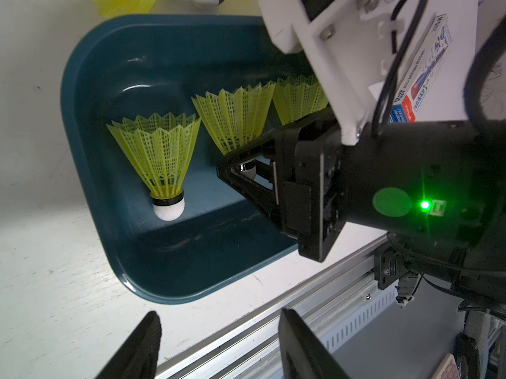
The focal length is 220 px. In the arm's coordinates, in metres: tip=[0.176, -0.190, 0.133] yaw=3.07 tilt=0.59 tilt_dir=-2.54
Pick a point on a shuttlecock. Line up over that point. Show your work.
Shuttlecock: at (234, 115)
Where the gripper would land: (163, 241)
Error right in the image ≈ 0.045 m
Error up in the image ≈ 0.096 m
Image right, in the arm's axes = (cos(yaw), sin(yaw)) = (cos(3.07), sin(3.07)) = (-0.997, 0.072)
Image up, in the arm's axes = (-sin(yaw), cos(yaw)) = (-0.072, -0.997)
Move = error right · image right + error up · image up = 0.045 · (-0.997, 0.072) + 0.096 · (-0.072, -0.997) = (-0.052, -0.092) m
New position = tip + move = (0.176, -0.190) + (-0.052, -0.092) = (0.124, -0.282) m
Length of the move = √((-0.052)² + (-0.092)²) = 0.106 m
Already lined up (within 0.02 m)? 0.106 ≥ 0.02, so no
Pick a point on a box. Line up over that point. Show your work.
Box: at (71, 103)
Where the gripper would land: (163, 241)
Error right in the image ≈ -0.055 m
Error up in the image ≈ 0.090 m
Image right, in the arm's axes = (cos(yaw), sin(yaw)) = (cos(3.07), sin(3.07)) = (-0.997, 0.072)
Image up, in the arm's axes = (-sin(yaw), cos(yaw)) = (-0.072, -0.997)
Move = error right · image right + error up · image up = -0.055 · (-0.997, 0.072) + 0.090 · (-0.072, -0.997) = (0.048, -0.094) m
New position = tip + move = (0.176, -0.190) + (0.048, -0.094) = (0.224, -0.284) m
Length of the move = √(0.048² + (-0.094)²) = 0.106 m
Already lined up (within 0.02 m)? 0.106 ≥ 0.02, so no
